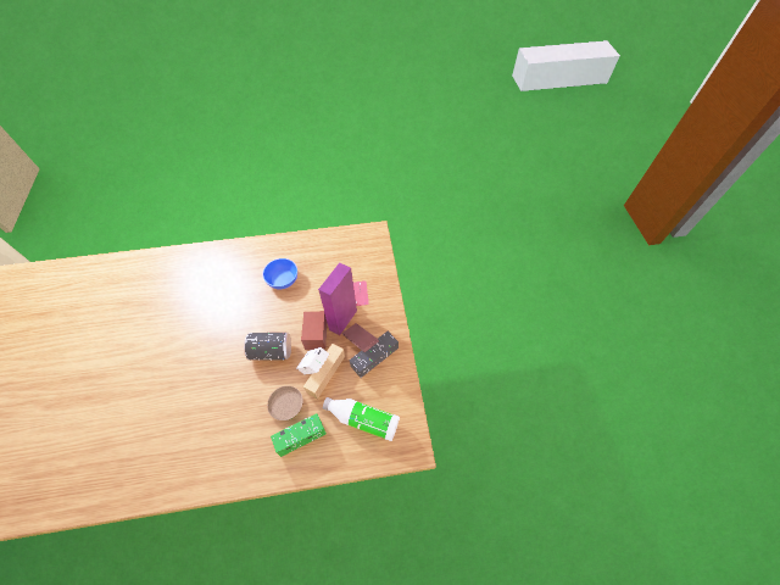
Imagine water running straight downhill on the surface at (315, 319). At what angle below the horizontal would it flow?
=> 0 deg
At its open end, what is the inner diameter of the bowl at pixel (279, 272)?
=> 9.9 centimeters
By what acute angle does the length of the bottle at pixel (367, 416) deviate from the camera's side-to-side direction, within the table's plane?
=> 20 deg
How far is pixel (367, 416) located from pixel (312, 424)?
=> 13.2 centimeters
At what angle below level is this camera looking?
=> 57 deg
